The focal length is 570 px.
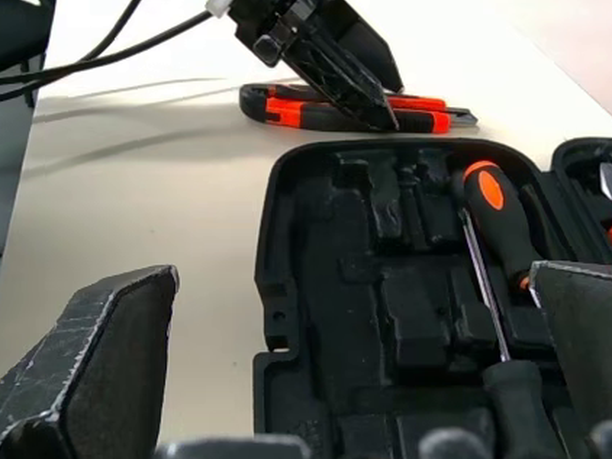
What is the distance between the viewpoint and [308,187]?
280 millimetres

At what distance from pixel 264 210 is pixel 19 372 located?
0.19 meters

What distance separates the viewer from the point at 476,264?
24.1cm

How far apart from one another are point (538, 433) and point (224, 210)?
17.9cm

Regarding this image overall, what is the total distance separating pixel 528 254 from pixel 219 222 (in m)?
0.14

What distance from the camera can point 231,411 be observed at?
0.686 feet

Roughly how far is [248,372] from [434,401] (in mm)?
72

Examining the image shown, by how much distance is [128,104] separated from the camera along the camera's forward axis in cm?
36.3

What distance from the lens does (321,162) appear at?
0.941 feet

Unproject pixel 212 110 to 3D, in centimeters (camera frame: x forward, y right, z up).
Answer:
(35.9, -5.7, 7.2)

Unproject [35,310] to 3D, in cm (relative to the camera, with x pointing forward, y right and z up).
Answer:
(24.7, -11.6, -3.5)

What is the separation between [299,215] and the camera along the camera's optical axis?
267mm

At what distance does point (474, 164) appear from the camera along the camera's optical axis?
29.0 centimetres

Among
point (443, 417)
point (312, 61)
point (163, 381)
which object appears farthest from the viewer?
point (312, 61)

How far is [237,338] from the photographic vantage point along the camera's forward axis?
0.23 m

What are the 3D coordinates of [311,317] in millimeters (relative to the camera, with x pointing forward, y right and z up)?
(228, 2, -35)

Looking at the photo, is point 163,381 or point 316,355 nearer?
point 163,381

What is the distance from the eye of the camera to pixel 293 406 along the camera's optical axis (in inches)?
7.63

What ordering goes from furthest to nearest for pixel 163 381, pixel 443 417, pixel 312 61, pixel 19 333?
pixel 312 61 > pixel 19 333 > pixel 443 417 > pixel 163 381

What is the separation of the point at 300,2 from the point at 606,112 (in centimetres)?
20.9

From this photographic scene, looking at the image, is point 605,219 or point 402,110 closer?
point 605,219

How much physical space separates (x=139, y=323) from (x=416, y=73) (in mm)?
345
